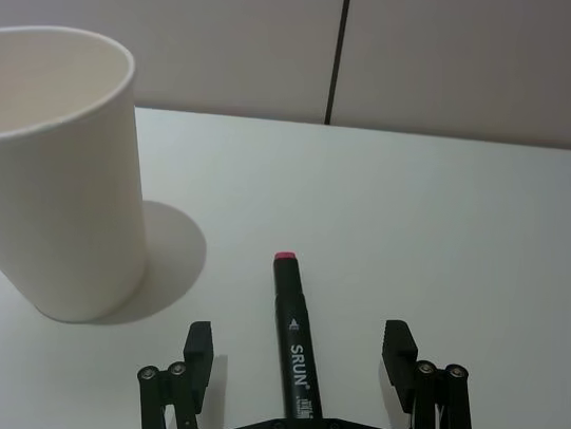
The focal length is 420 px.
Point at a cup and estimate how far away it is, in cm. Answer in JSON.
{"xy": [36, 160], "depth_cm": 13.1}
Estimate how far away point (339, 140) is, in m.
0.34
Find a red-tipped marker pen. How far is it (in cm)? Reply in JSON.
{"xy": [302, 400], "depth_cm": 17.0}
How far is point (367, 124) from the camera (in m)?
0.35
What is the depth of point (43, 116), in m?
0.20
